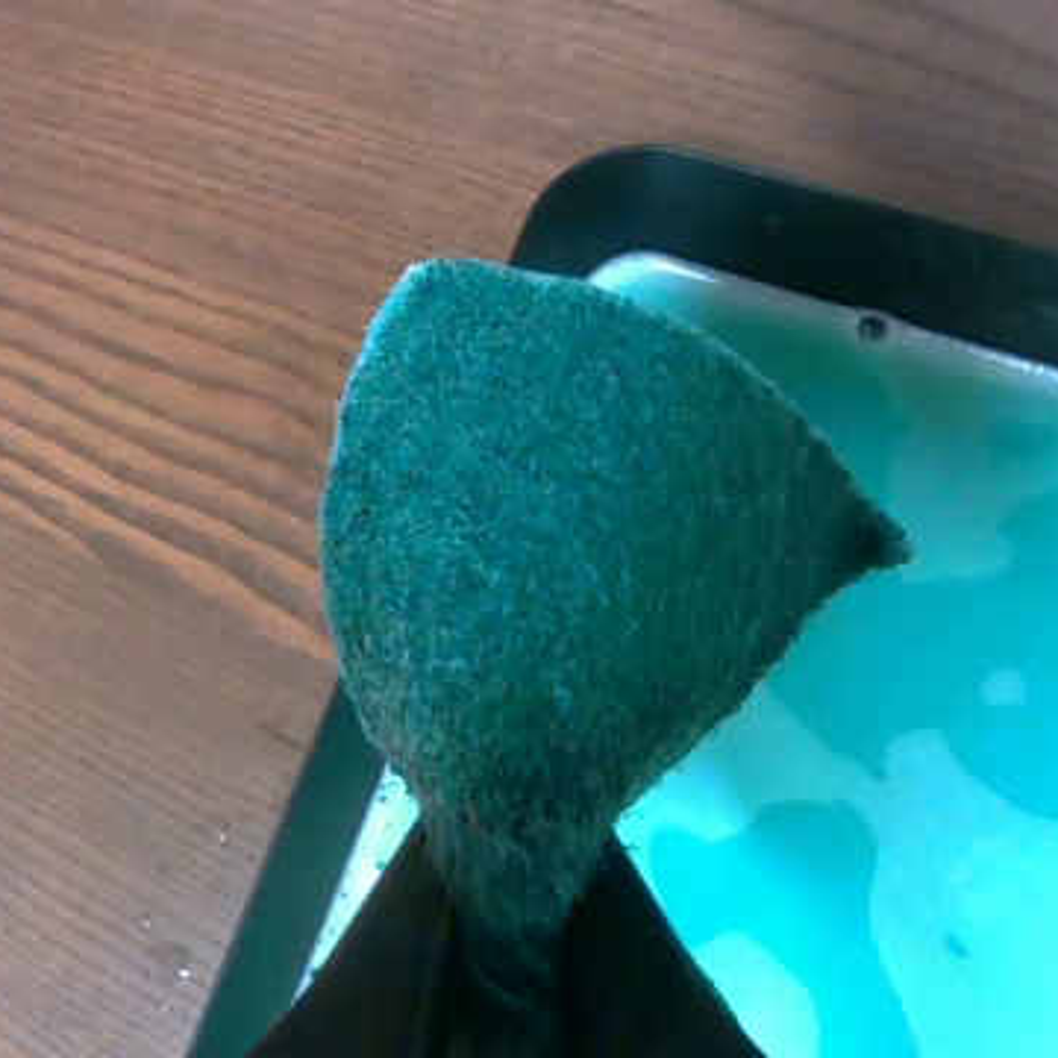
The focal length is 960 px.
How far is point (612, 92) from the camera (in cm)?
25.2
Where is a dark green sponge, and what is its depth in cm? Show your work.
Position in the image: (598, 515)
Edge pixels: (369, 733), (720, 345)
Size in the image = sqrt((720 - 369)^2 + (733 - 345)^2) = 523 px
Physical size: about 4.5 cm
Distance = focal length * physical size / size in the image = 960 * 4.5 / 523 = 8.3 cm
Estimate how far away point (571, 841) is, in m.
0.071
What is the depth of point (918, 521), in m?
0.214
